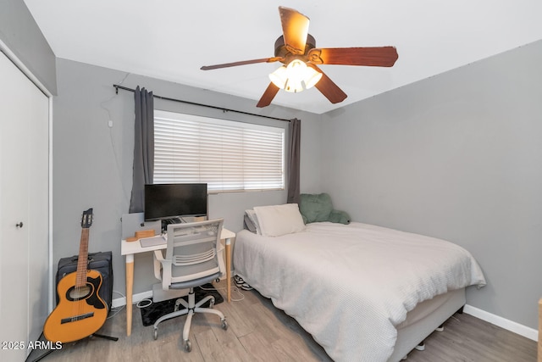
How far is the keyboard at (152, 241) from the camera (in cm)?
210.5
